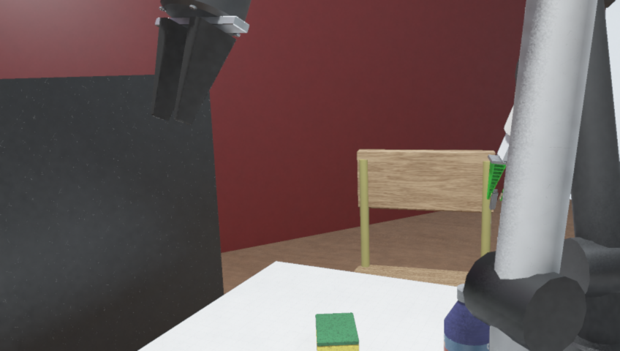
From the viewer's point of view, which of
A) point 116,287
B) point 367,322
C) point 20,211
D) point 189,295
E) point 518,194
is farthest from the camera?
point 189,295

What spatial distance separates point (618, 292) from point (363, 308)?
38.8 centimetres

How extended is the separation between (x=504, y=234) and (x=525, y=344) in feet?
0.332

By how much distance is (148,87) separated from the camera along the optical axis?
1.009 metres

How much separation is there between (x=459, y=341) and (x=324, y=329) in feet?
0.686

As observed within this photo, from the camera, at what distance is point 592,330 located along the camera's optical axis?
709mm

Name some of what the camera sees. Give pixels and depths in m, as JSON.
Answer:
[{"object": "sponge", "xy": [336, 332], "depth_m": 0.754}, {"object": "bottle", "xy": [464, 328], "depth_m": 0.619}]

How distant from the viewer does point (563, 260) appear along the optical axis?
0.733m

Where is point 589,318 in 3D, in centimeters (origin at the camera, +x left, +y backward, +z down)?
(-36.9, -71.0, 18.9)

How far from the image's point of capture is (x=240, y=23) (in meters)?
0.358

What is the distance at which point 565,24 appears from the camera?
469mm

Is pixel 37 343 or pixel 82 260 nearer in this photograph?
pixel 37 343

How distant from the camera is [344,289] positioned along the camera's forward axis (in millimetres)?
1004

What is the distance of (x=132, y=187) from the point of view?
0.988 m

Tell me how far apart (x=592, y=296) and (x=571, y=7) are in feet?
1.319

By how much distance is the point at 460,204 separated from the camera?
1663 millimetres

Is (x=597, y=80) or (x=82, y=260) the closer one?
(x=597, y=80)

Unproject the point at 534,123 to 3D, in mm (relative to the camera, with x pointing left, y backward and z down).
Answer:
(-204, -488, -47)
